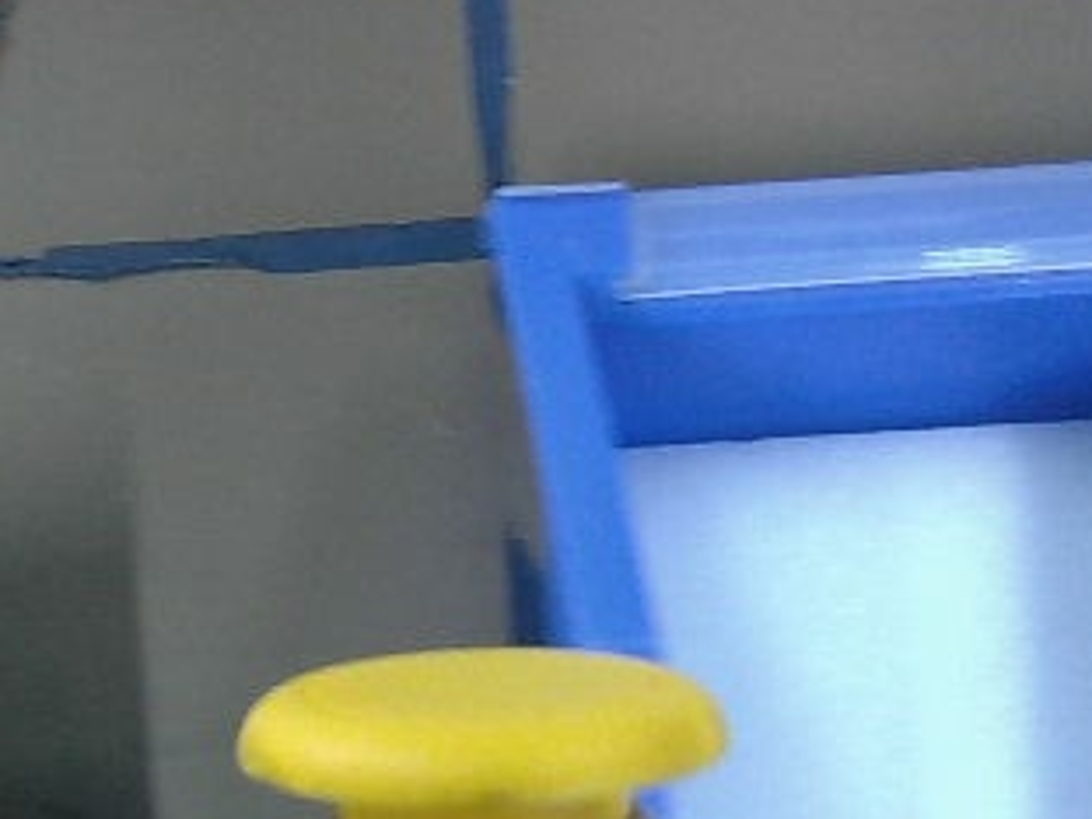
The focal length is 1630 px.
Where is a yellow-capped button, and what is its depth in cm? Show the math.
Pixel: (505, 757)
Edges: (239, 761), (708, 761)
Apparent size = 708 - 239 = 469 px
Actual size ≈ 4.1 cm
Depth = focal length × actual size / apparent size = 1630 × 4.1 / 469 = 14.2 cm
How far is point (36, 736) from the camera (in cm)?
36.7
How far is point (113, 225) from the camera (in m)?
0.374
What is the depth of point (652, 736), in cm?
13.7
